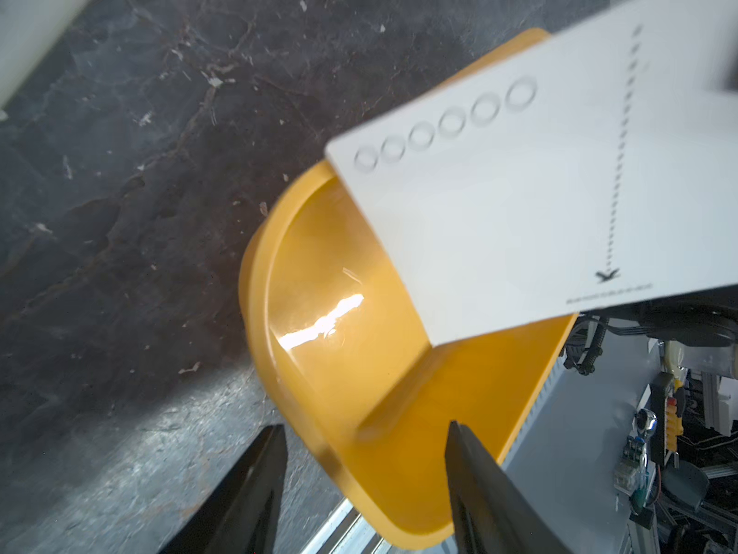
### Along the gripper's pointing direction, how far is the fingertip plane from the yellow tray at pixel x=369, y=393? (Unit: centimeters) Leave out the unit.
7.3

### lateral offset of the yellow tray from the gripper fingers? (Unit: centimeters) Leave out the unit. Use signs: + is right.
+0.4

